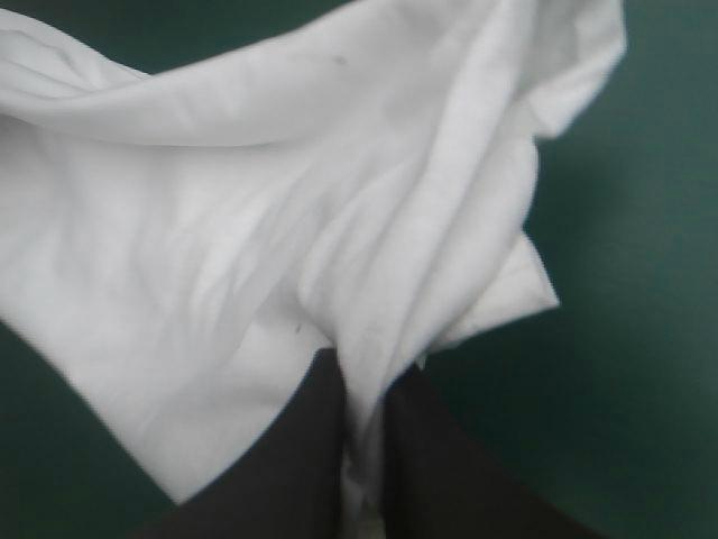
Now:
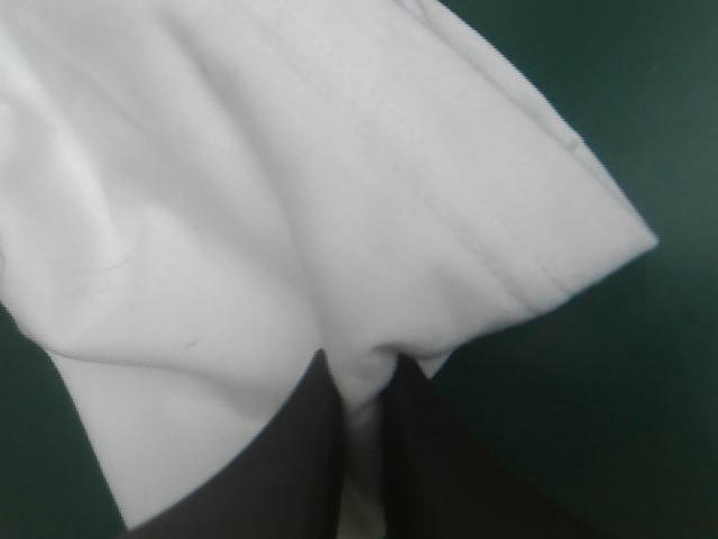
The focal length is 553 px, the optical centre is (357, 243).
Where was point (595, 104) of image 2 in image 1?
[114, 47]
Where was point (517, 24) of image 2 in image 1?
[87, 25]
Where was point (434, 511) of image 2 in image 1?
on the gripper
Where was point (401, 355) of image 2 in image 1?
on the gripper
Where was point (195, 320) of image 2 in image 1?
out of view
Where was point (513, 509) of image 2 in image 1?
on the gripper
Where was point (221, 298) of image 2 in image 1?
out of view
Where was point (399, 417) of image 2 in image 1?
on the gripper
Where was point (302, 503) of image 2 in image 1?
on the gripper
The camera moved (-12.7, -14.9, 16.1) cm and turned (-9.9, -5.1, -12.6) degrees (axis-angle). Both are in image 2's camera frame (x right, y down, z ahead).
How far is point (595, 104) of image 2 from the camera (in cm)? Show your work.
In image 1: (114, 47)
Lens distortion: small
With the camera's turn undone = (114, 47) rotated by (9.9, 5.1, 12.6) degrees = (213, -107)
Shift in x = 213 - 595 = -382 px
Pixels from centre = 213 - 357 = -144 px
Depth = (focal length × move right - pixels from centre × move ahead) / shift = (553 × (-12.7) - (-144) × 16.1) / (-382) = (-7023.1 - (-2318.4)) / (-382) = -4704.7 / (-382) = 12.3 cm
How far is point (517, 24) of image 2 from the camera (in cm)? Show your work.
In image 1: (87, 25)
Lens distortion: small
With the camera's turn undone = (87, 25) rotated by (9.9, 5.1, 12.6) degrees = (190, -137)
Shift in x = 190 - 517 = -327 px
Pixels from centre = 190 - 357 = -167 px
Depth = (focal length × move right - pixels from centre × move ahead) / shift = (553 × (-12.7) - (-167) × 16.1) / (-327) = (-7023.1 - (-2688.7)) / (-327) = -4334.4 / (-327) = 13.3 cm
